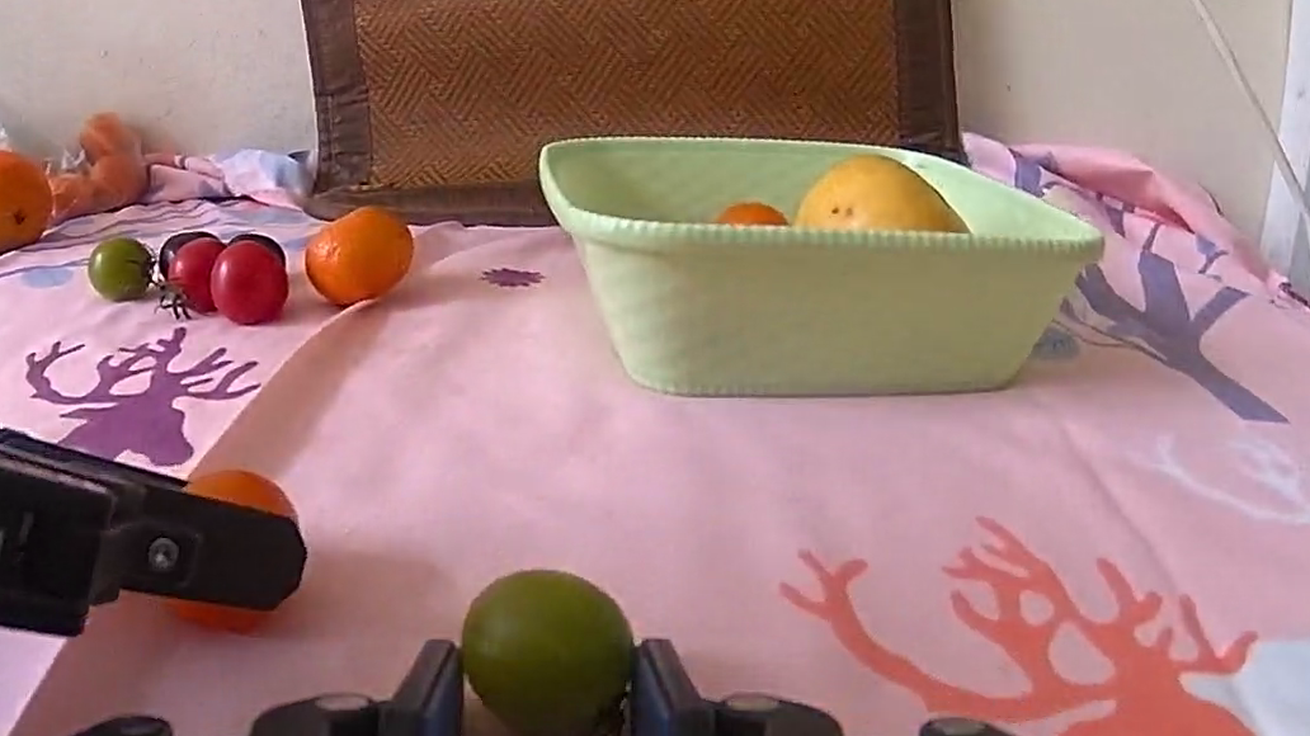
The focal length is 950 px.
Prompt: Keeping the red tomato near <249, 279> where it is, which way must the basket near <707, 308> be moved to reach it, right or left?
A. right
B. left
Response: B. left

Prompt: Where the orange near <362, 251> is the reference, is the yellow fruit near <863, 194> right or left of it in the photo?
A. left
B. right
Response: B. right

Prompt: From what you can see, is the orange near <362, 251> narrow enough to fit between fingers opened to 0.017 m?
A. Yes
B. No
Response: B. No

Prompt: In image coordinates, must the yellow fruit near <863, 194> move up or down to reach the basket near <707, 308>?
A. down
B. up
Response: A. down

